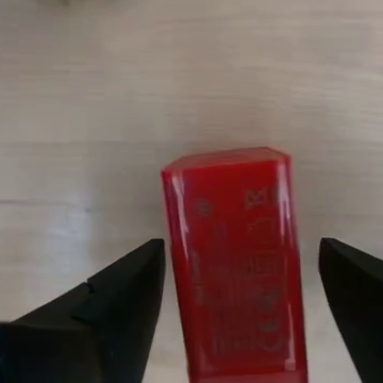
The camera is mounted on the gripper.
<question>Is the gap between the fingertips and the red block at (235, 261) smaller than 3 cm?
a: Yes
b: No</question>
<answer>b</answer>
